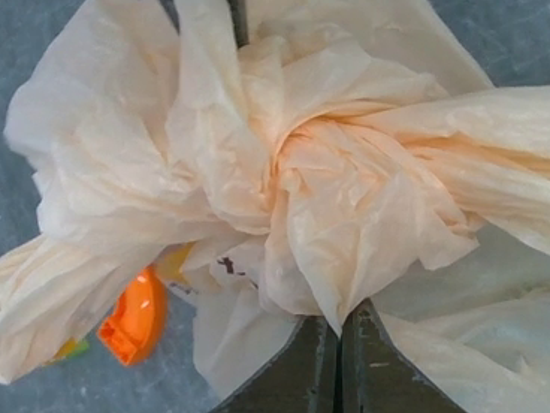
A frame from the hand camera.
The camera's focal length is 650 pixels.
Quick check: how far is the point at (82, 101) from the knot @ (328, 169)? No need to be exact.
0.06 metres

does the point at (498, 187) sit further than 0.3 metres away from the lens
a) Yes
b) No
b)

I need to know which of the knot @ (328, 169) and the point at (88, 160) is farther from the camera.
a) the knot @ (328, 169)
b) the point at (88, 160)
b)

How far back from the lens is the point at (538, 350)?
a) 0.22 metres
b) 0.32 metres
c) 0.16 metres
c)

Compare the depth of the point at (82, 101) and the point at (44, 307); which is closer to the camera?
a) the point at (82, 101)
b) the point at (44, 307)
a)

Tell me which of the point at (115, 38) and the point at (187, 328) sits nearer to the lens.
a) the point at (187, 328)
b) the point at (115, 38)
b)

